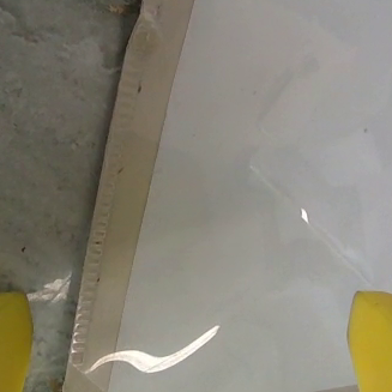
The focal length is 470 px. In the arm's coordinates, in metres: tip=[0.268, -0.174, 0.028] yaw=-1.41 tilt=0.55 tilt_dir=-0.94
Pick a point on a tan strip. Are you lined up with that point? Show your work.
Tan strip: pixel (136, 128)
Spot straight below the gripper: (157, 283)
Error right in the image: about -0.005 m
Error up in the image: about 0.036 m
Image right, in the arm's axes = (cos(yaw), sin(yaw)) = (cos(-1.41), sin(-1.41)) = (0.160, -0.987)
Image up, in the arm's axes = (-sin(yaw), cos(yaw)) = (0.987, 0.160)
Move = error right * image right + error up * image up = -0.005 * (0.160, -0.987) + 0.036 * (0.987, 0.160) = (0.035, 0.011) m
Goal = tip + move = (0.268, -0.174) + (0.035, 0.011) = (0.303, -0.163) m
Length of the move = sqrt(0.035^2 + 0.011^2) = 0.037 m
Lined up (within 0.02 m)? 0.037 >= 0.02, so no
